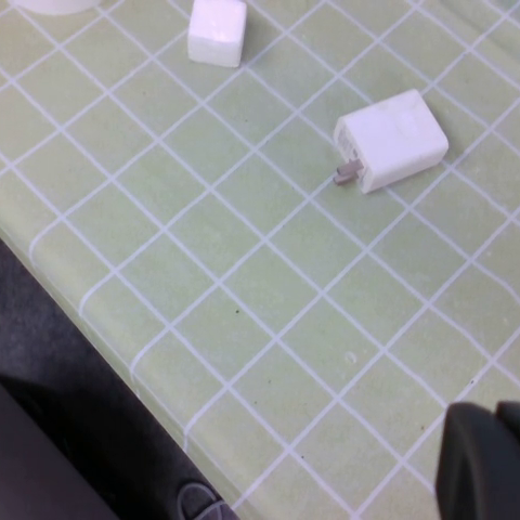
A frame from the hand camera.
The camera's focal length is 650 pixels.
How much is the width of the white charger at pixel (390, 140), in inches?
2.3 in.
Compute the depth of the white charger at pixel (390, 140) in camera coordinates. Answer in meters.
0.387 m.
